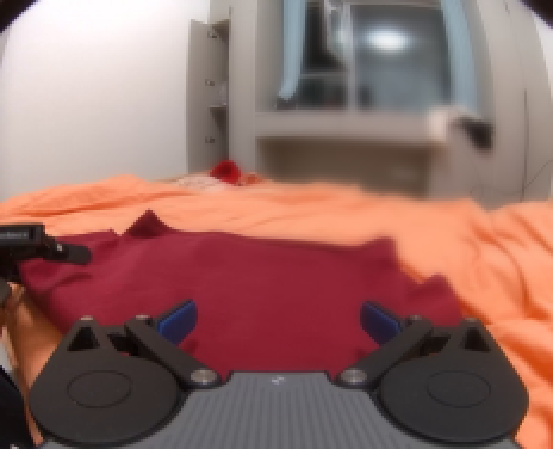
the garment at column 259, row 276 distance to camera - 10.7 in
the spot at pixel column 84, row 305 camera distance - 7.4 in
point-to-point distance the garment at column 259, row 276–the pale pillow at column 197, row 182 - 36.8 in
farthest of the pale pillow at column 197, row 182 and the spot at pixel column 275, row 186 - The spot at pixel column 275, row 186
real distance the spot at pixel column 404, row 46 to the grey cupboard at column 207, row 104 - 80.9 in
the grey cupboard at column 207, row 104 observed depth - 81.2 in
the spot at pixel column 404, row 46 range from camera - 69.9 in
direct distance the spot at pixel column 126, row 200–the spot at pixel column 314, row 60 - 94.0 in
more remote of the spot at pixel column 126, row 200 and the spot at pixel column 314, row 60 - The spot at pixel column 314, row 60
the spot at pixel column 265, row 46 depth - 69.3 in
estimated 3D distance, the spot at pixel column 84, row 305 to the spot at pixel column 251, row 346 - 6.6 in
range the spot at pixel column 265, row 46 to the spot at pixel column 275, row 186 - 59.4 in
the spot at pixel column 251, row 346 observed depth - 7.0 in
